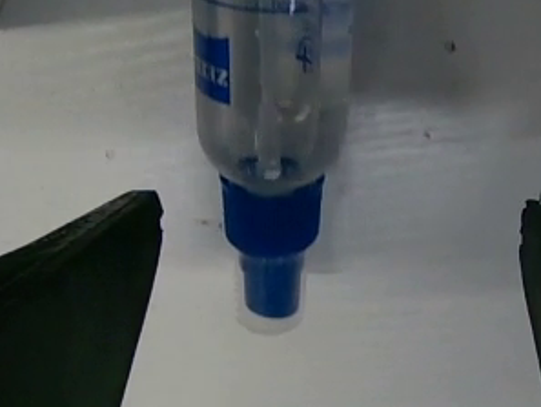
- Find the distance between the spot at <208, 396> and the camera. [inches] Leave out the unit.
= 8.9
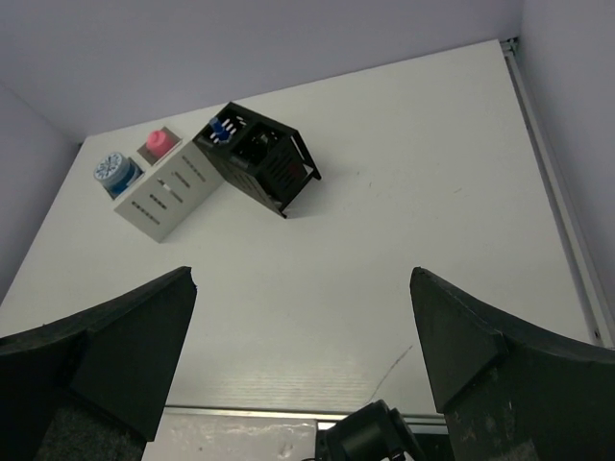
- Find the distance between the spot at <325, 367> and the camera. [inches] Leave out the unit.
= 21.0
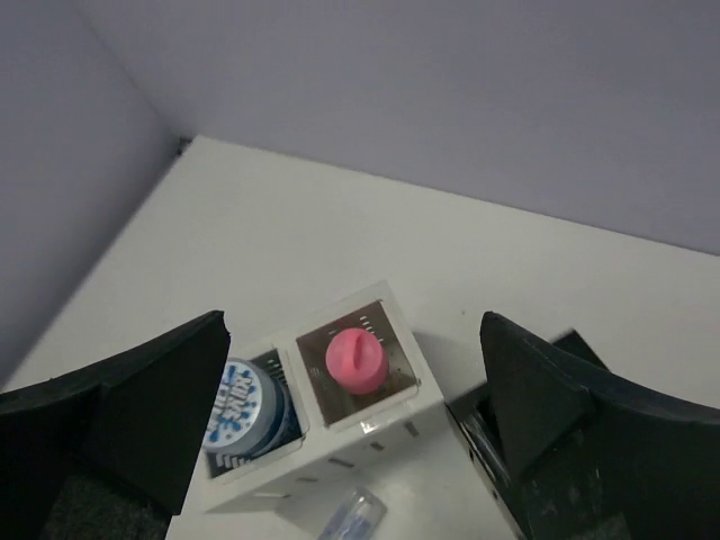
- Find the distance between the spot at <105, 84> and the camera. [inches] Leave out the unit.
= 23.8
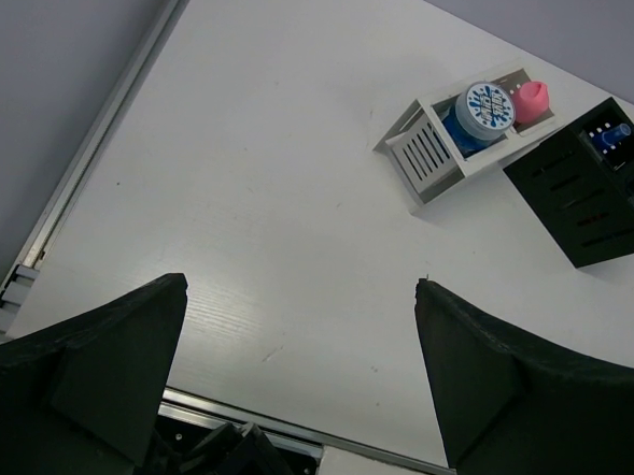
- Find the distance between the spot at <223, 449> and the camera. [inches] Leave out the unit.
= 12.8
